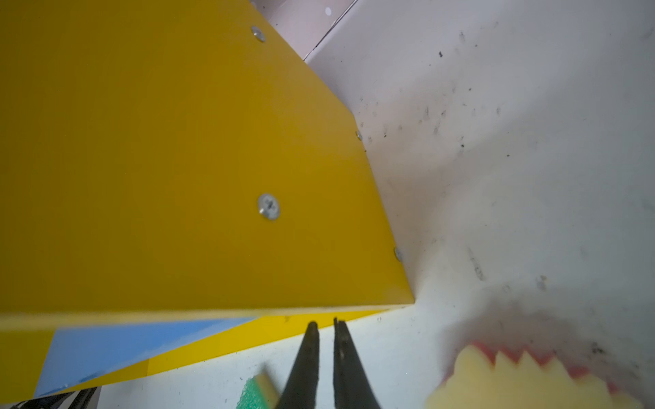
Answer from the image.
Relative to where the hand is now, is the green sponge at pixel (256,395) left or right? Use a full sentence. To reach the green sponge at pixel (256,395), the hand has to go left.
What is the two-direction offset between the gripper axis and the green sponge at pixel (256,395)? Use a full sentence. The sideways and vertical offset from the gripper's axis to the green sponge at pixel (256,395) is 0.071 meters to the left and 0.175 meters down.
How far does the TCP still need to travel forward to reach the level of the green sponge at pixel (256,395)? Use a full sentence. The green sponge at pixel (256,395) lies ahead of the gripper tips, along the gripper axis, by 0.061 meters.
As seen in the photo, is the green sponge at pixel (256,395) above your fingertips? No.
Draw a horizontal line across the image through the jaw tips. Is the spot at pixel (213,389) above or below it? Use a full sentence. The spot at pixel (213,389) appears below the jaw tips in the image.
